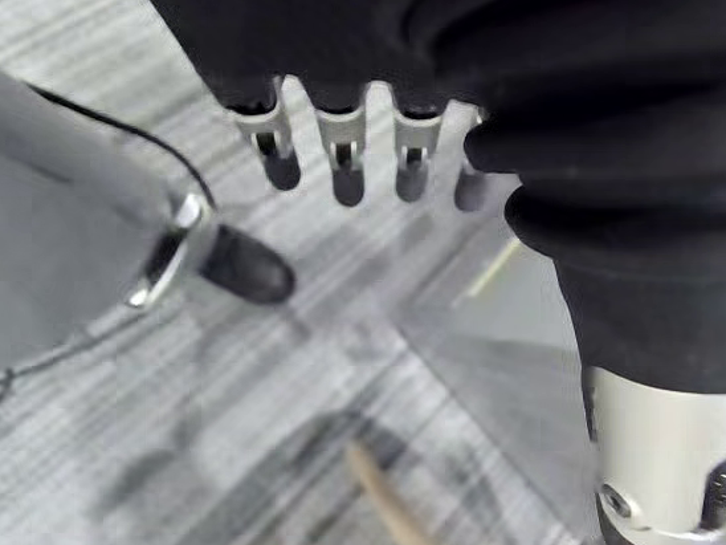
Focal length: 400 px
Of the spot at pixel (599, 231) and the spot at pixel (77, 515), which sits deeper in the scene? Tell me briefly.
The spot at pixel (77, 515), by depth.

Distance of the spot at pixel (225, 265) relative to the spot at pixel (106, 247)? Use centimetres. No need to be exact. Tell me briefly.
Around 37 cm, point to point.

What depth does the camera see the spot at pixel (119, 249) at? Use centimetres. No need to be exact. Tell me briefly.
Approximately 13 cm.

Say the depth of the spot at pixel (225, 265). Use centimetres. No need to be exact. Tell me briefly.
Around 48 cm.

